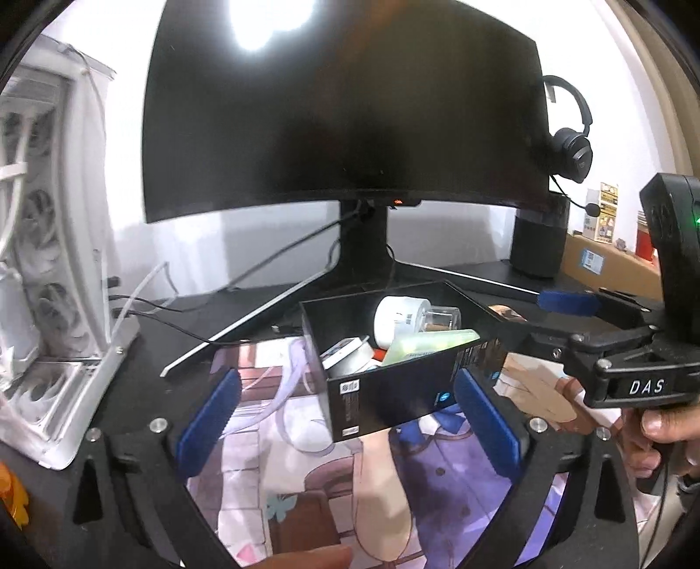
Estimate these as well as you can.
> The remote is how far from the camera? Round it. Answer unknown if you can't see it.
unknown
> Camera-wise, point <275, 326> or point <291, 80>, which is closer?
Going with point <291, 80>.
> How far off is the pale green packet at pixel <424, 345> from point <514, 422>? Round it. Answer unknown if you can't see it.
My estimate is 12 cm.
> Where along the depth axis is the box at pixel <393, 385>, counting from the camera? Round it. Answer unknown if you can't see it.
The camera is 18 cm from the box at pixel <393, 385>.
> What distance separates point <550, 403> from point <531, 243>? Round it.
Looks like 40 cm.
